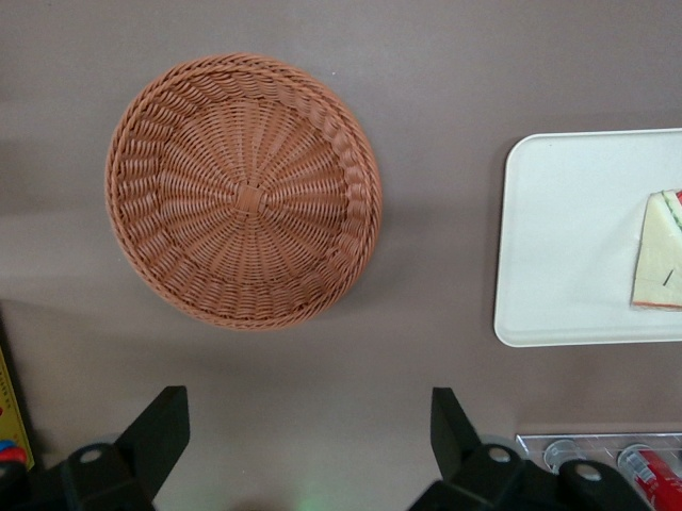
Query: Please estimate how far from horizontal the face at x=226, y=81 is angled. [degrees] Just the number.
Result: 62
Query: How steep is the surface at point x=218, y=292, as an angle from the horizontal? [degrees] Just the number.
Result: 57
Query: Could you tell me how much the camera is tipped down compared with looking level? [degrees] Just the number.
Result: 73
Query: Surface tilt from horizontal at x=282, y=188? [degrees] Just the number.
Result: 6
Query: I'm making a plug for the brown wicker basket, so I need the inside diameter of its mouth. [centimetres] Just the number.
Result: 27.4
